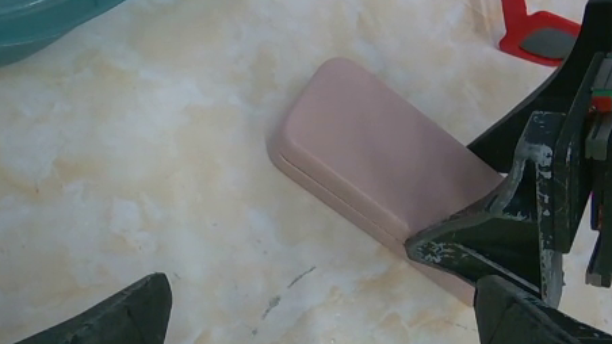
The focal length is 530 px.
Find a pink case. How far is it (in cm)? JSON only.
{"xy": [354, 142], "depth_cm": 27.3}
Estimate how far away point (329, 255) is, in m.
0.283
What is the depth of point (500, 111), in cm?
36.1
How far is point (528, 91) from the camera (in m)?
0.378
